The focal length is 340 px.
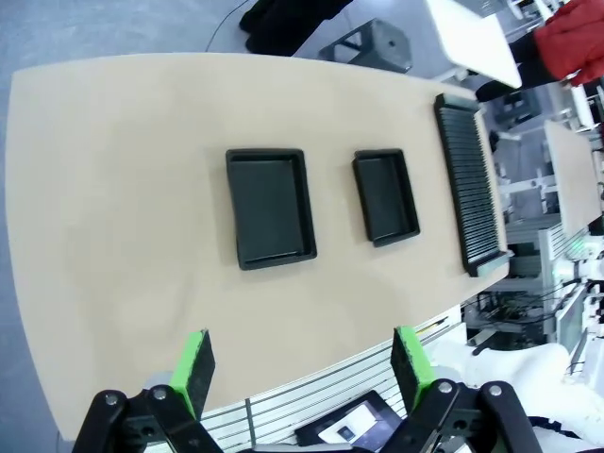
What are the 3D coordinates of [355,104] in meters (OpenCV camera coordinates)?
(0.113, -0.270, 0.684)

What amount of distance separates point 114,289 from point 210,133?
28.9 centimetres

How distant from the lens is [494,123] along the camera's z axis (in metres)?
2.595

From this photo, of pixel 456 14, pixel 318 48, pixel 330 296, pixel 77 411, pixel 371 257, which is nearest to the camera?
pixel 77 411

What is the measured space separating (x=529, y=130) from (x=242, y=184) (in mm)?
3485

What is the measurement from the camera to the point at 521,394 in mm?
591

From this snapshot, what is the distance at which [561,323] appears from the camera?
1.393 metres

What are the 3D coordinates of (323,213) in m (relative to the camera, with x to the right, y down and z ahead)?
(0.038, -0.032, 0.624)

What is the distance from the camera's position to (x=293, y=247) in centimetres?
58.7

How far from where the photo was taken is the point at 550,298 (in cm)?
144.0

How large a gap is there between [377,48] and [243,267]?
52.53 inches

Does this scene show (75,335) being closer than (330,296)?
Yes

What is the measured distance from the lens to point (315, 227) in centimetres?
61.4

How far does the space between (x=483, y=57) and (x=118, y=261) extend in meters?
1.320

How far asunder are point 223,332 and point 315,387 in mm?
344

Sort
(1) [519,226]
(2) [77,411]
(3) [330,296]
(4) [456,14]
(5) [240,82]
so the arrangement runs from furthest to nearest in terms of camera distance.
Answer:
(1) [519,226] → (4) [456,14] → (3) [330,296] → (5) [240,82] → (2) [77,411]

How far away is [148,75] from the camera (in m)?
0.482

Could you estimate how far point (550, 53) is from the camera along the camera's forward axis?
155.5 cm

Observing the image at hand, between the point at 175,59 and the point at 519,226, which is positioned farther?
the point at 519,226

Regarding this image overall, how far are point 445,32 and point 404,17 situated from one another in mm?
1642

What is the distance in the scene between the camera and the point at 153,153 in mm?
483

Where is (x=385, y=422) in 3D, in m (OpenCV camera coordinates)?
(0.203, 0.466, 0.724)

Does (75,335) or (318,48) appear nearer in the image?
(75,335)
